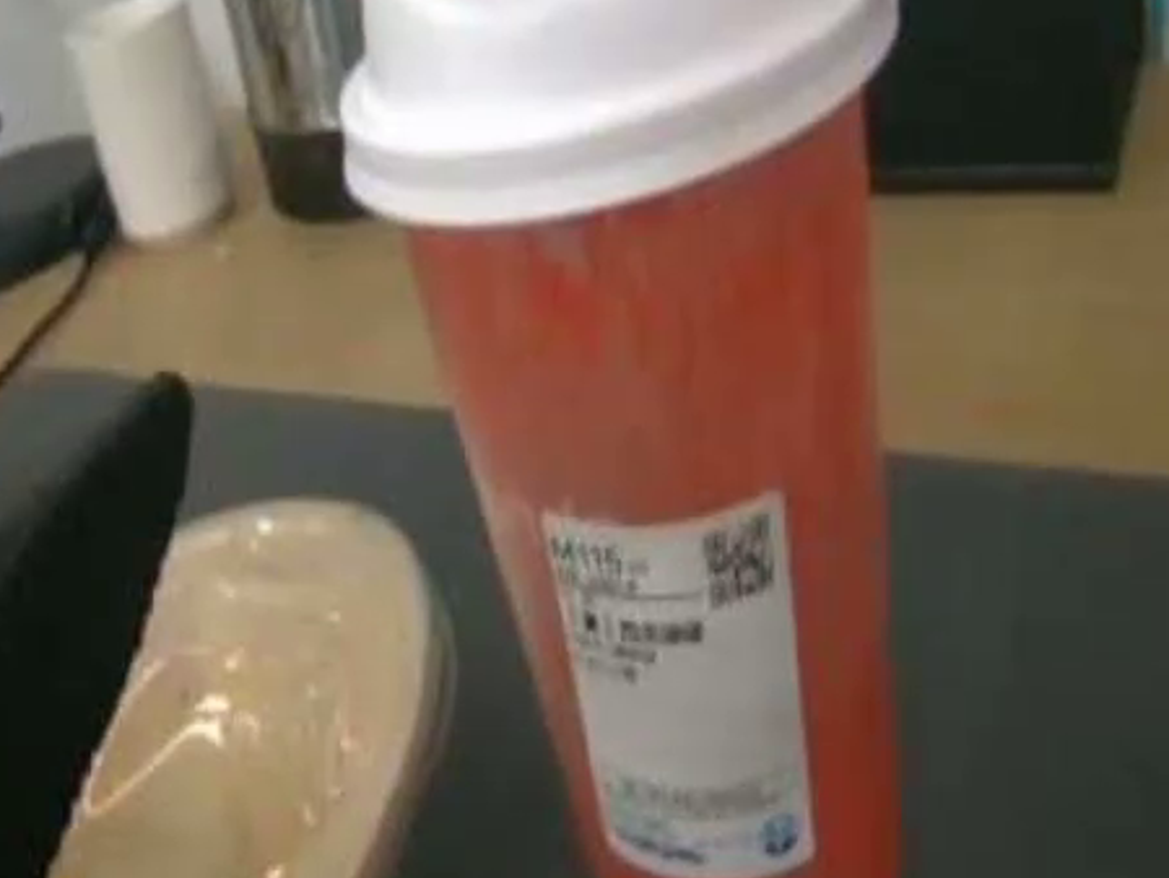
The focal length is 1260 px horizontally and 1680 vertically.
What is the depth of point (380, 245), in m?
0.659
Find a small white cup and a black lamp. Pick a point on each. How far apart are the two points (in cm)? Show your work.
Small white cup: pixel (136, 50), depth ≈ 68.5 cm
Black lamp: pixel (22, 211), depth ≈ 74.9 cm
Difference across the image ≈ 11.2 cm
Depth difference = 74.9 - 68.5 = 6.4 cm
Total distance = √(difference across the image² + depth difference²) = √(11.2² + 6.4²) = 12.9 cm
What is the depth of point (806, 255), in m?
0.186
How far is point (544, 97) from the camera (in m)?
0.172
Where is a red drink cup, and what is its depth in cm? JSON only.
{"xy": [619, 55], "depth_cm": 17.0}
